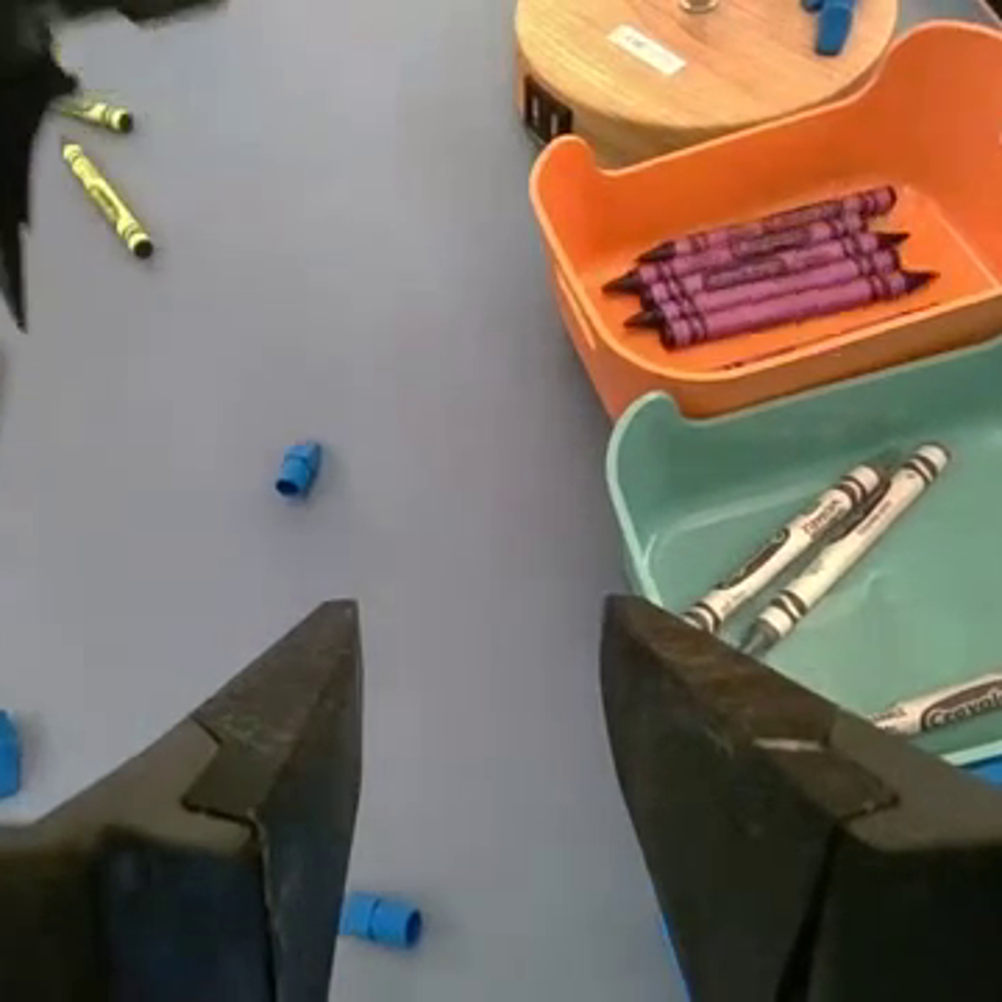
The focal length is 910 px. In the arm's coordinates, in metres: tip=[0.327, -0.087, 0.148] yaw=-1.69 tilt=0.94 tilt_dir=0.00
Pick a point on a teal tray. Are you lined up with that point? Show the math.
Teal tray: at (869, 544)
Going straight down, the gripper lands at: (518, 879)
Error right in the picture ≈ 0.106 m
Error up in the picture ≈ 0.085 m
Picture right, in the arm's axes = (cos(yaw), sin(yaw)) = (cos(-1.69), sin(-1.69)) = (-0.119, -0.993)
Picture up, in the arm's axes = (-sin(yaw), cos(yaw)) = (0.993, -0.119)
Move = error right · picture right + error up · picture up = 0.106 · (-0.119, -0.993) + 0.085 · (0.993, -0.119) = (0.072, -0.115) m
New position = tip + move = (0.327, -0.087) + (0.072, -0.115) = (0.399, -0.202) m
Distance to move = √(0.072² + (-0.115)²) = 0.136 m
Lined up (within 0.02 m)? 0.136 ≥ 0.02, so no
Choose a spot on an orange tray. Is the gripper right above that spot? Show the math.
Orange tray: at (981, 218)
Going straight down, the gripper lands at: (518, 879)
Error right in the picture ≈ 0.164 m
Error up in the picture ≈ 0.194 m
Picture right, in the arm's axes = (cos(yaw), sin(yaw)) = (cos(-1.69), sin(-1.69)) = (-0.119, -0.993)
Picture up, in the arm's axes = (-sin(yaw), cos(yaw)) = (0.993, -0.119)
Move = error right · picture right + error up · picture up = 0.164 · (-0.119, -0.993) + 0.194 · (0.993, -0.119) = (0.173, -0.186) m
New position = tip + move = (0.327, -0.087) + (0.173, -0.186) = (0.500, -0.273) m
Distance to move = √(0.173² + (-0.186)²) = 0.254 m
Lined up (within 0.02 m)? 0.254 ≥ 0.02, so no
